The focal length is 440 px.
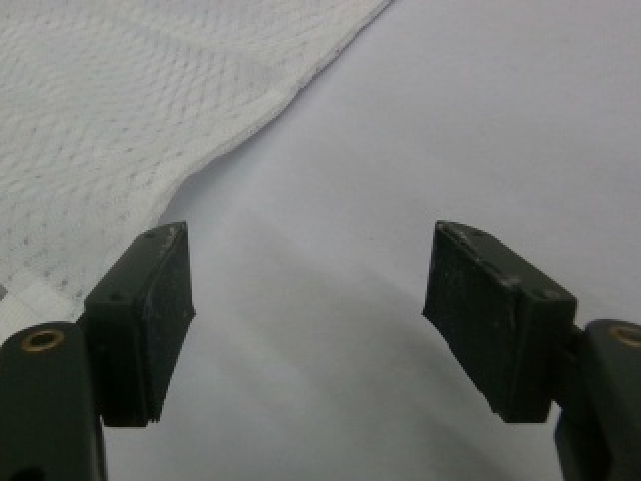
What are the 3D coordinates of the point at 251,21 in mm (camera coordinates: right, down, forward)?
(-31, -97, 190)

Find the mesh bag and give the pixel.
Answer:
(63, 121)

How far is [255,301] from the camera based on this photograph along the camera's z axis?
126 mm

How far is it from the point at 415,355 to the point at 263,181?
0.242 ft

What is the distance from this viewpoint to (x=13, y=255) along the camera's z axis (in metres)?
0.138

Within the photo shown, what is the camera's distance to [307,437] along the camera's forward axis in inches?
4.22

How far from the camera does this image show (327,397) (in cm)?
11.2

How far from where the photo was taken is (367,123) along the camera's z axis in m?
0.157

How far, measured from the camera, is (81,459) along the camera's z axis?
1.78 inches

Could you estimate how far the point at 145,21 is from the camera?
0.197m

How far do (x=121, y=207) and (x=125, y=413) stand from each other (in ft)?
0.310

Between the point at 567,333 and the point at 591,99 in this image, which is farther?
the point at 591,99

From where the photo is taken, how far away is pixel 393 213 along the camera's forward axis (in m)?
0.138

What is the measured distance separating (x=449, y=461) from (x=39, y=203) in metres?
0.153

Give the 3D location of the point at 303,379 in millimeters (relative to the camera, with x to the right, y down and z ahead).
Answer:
(-5, 37, 114)

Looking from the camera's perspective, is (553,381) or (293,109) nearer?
(553,381)

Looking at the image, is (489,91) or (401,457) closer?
(401,457)

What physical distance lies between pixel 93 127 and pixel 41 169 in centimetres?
2.6
